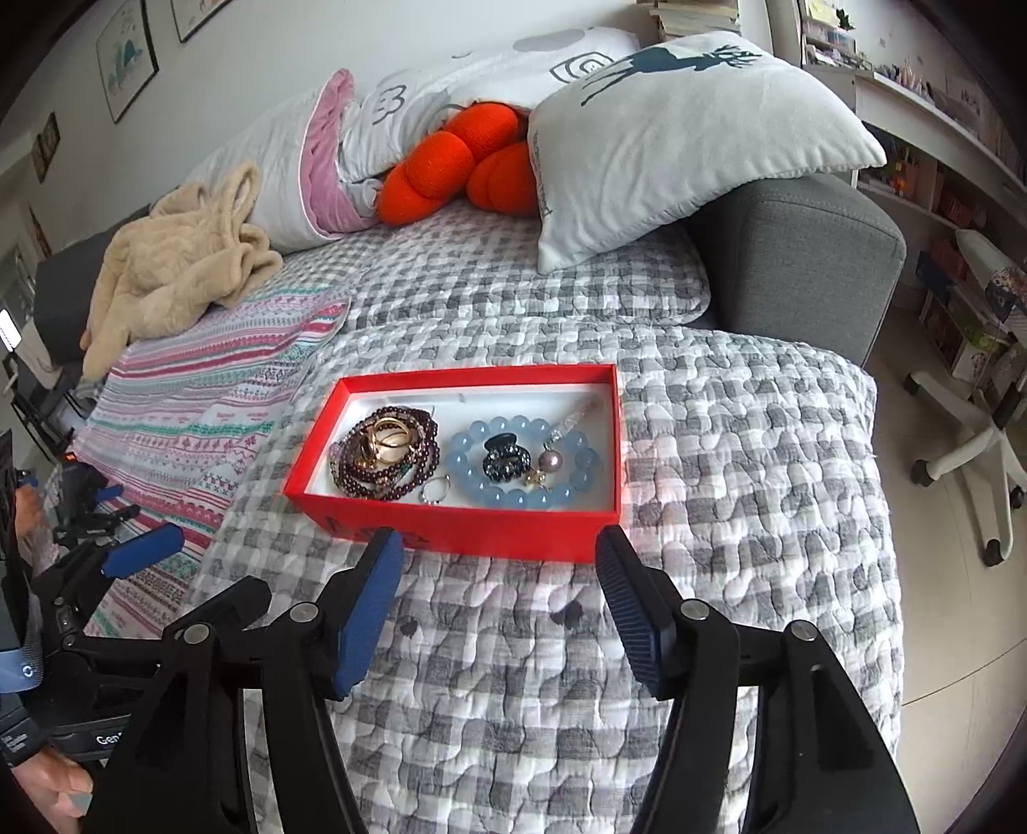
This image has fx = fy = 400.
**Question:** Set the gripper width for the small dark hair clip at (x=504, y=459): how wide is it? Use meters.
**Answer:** 0.024

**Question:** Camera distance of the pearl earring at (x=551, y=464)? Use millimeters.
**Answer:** 194

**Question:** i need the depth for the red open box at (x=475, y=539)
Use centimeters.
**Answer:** 19.7

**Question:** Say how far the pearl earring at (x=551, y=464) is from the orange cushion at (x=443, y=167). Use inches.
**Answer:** 23.9

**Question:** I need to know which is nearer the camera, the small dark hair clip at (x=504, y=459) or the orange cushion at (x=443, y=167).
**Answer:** small dark hair clip

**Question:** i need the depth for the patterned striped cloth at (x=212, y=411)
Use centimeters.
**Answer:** 44.8

